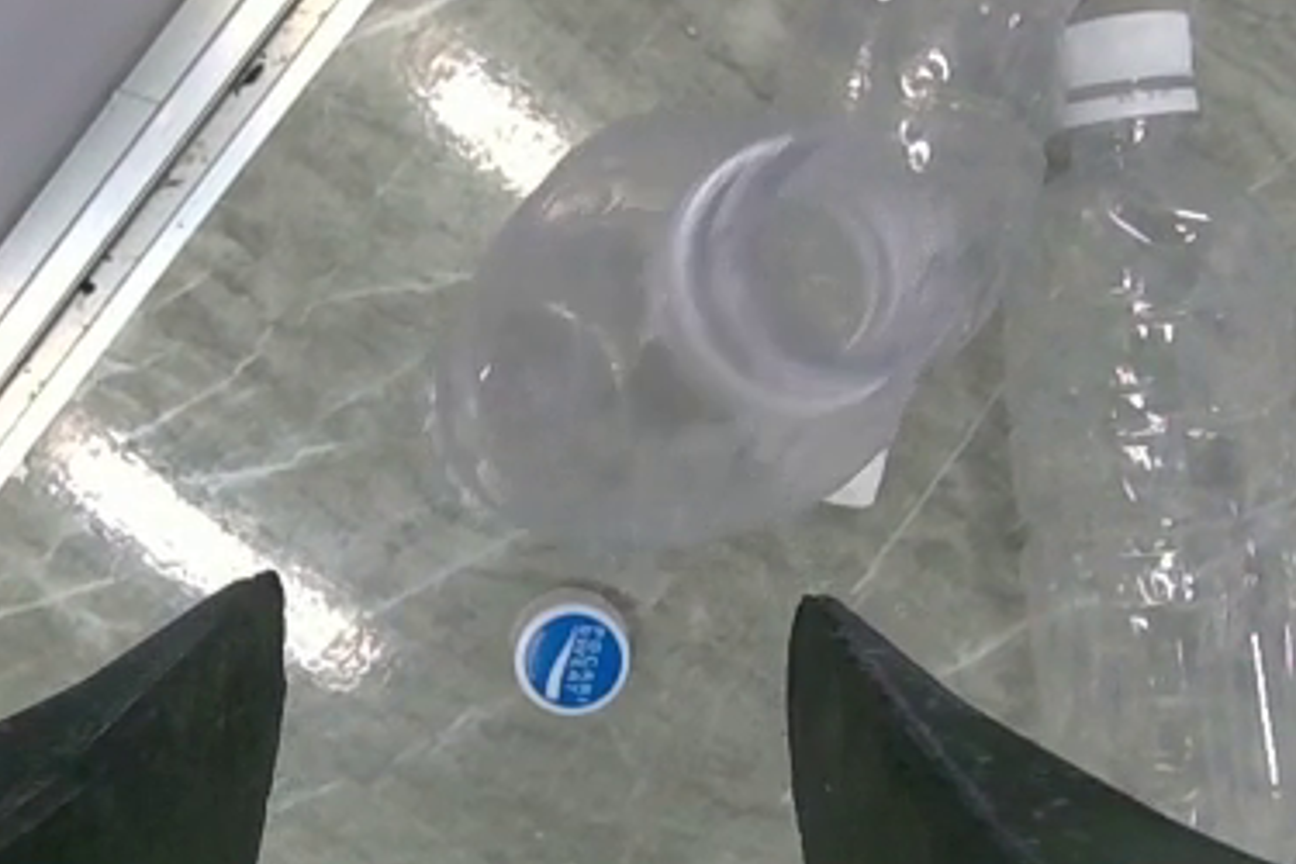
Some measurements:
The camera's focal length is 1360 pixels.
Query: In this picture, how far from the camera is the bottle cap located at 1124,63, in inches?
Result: 11.9in
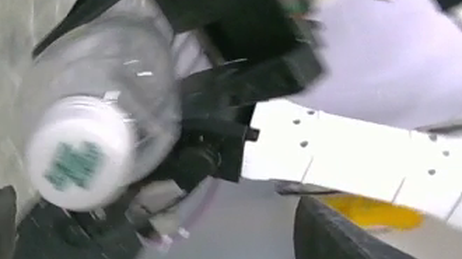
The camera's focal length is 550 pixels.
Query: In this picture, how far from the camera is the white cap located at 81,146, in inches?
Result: 6.2in
